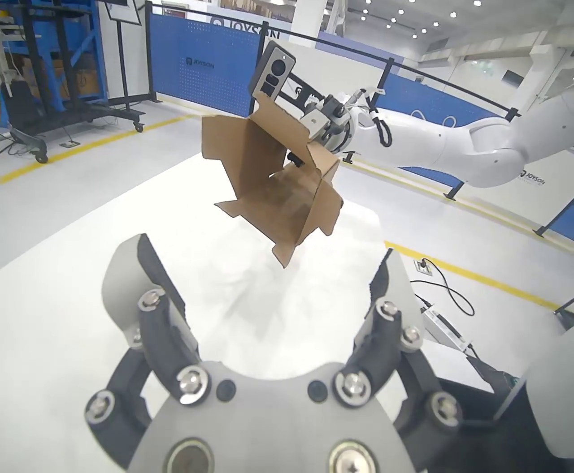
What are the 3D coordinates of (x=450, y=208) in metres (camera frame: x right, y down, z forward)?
(2.151, -0.394, 2.526)

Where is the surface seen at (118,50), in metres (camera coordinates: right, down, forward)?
(-1.807, -2.210, 2.272)

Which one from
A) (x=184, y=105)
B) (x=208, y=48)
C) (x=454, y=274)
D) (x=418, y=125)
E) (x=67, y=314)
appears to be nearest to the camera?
(x=67, y=314)

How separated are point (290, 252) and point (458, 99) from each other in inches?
126.07

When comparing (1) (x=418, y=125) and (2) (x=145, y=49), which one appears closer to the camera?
(1) (x=418, y=125)

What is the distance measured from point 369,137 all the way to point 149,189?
455 mm

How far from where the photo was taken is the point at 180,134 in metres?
2.349

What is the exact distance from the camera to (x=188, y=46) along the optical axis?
8.297 feet

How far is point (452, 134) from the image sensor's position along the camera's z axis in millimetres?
365

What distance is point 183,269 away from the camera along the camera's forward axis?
0.339 m

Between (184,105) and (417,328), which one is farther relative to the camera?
(184,105)

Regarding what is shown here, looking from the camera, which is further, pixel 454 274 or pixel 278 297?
pixel 454 274

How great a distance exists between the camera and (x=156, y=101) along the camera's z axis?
10.131ft

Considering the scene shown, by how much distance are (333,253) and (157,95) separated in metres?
3.928

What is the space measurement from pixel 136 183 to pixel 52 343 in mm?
1550

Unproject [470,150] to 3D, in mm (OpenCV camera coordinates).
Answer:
(359, -165, 369)

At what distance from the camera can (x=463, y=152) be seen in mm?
370

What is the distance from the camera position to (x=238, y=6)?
11.662 feet

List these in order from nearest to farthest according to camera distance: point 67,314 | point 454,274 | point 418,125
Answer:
point 67,314 → point 418,125 → point 454,274

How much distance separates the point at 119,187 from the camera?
4.626ft

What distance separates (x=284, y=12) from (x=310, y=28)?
2.330ft

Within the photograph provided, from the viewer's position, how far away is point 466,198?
9.292 ft

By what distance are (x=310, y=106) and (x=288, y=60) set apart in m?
0.076
